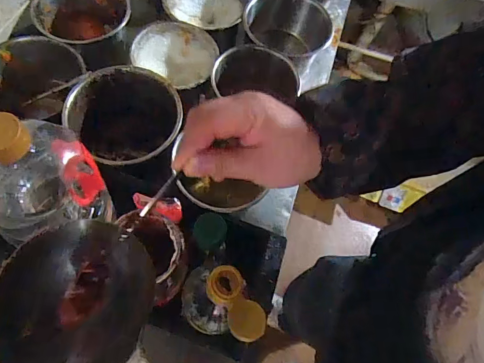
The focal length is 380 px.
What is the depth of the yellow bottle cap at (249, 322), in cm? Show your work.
Endpoints: (247, 298), (247, 343)
True span ~ 3.8 cm
Apparent span = 343 - 298 = 45 px
Depth = focal length * true span / apparent span = 380 * 3.8 / 45 = 32.1 cm
